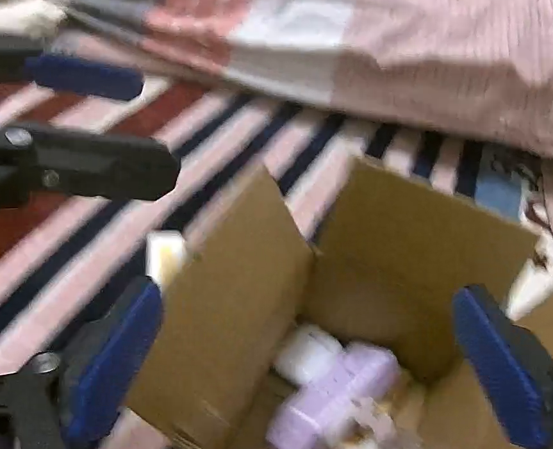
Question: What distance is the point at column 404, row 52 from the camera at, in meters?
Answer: The camera is 0.448 m from the point at column 404, row 52.

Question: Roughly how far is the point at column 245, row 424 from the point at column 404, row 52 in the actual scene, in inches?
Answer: Straight line: 17.7 in.

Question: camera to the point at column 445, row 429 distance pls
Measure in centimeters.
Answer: Roughly 22.8 cm from the viewpoint.

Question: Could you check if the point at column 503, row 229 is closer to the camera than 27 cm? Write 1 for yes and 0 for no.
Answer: 1

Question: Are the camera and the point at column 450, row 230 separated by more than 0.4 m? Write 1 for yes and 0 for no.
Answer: 0

